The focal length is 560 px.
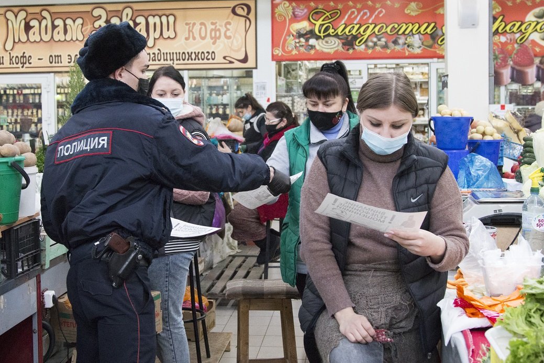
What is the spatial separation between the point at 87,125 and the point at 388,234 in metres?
1.16

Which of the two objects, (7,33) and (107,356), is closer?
(107,356)

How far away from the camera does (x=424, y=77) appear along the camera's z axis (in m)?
9.68

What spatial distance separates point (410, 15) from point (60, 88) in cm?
646

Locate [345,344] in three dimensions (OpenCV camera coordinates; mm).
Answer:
(264, 585, 2014)

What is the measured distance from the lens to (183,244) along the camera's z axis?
292 centimetres

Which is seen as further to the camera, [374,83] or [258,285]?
[258,285]

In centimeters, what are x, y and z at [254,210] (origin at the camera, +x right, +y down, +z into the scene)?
(-19, 31, 596)

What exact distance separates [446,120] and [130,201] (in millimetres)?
2633

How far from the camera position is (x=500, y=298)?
1.95m

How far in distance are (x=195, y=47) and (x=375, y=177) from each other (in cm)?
839

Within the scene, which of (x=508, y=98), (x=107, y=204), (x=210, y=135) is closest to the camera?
(x=107, y=204)

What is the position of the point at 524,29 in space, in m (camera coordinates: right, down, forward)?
(4.12, -2.47, 9.11)

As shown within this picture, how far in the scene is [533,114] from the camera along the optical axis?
5791mm

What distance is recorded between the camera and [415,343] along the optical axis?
2133 mm

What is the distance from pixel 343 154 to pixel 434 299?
655 mm

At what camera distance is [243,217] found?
5.96 meters

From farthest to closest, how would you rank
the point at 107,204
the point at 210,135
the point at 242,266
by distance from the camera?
1. the point at 210,135
2. the point at 242,266
3. the point at 107,204

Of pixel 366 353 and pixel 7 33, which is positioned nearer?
pixel 366 353

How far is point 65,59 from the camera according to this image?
10.3 m

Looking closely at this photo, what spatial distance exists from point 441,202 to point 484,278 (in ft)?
1.04

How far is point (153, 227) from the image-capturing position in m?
2.08

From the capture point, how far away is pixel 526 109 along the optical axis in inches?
348
